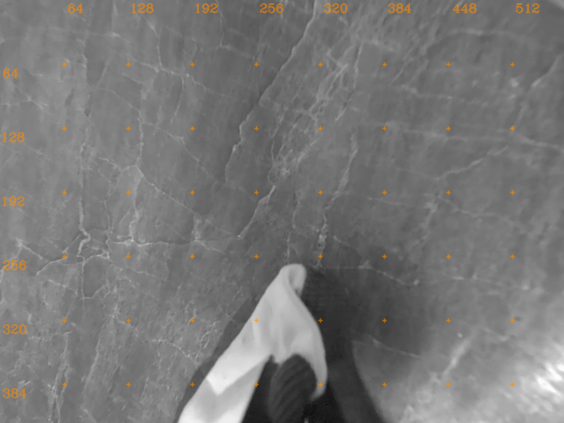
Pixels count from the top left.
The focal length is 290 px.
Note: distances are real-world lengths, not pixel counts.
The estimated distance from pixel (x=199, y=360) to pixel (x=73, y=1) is 166 mm.
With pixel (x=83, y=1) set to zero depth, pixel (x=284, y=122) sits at -33 mm.
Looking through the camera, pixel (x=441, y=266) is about 90 mm away.
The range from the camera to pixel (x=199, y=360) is 128 mm.
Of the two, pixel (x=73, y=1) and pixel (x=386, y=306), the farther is pixel (x=73, y=1).
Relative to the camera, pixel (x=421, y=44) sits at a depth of 87 mm.
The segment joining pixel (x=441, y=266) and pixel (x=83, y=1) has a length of 185 mm.
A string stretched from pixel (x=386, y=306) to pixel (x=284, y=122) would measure 70 mm.
